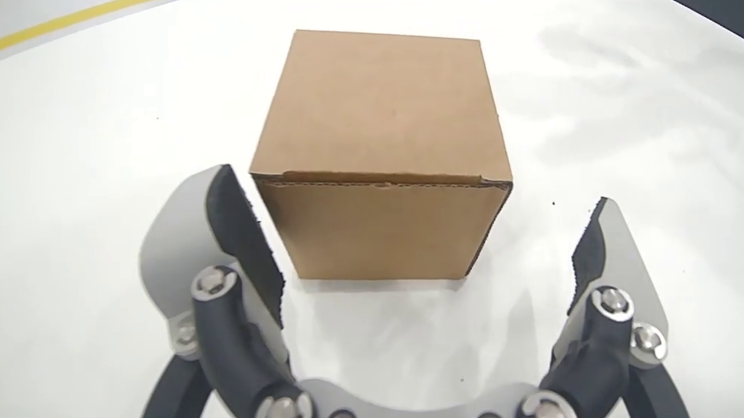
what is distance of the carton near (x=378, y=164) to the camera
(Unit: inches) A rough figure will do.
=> 4
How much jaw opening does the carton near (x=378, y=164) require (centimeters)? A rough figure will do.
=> 8
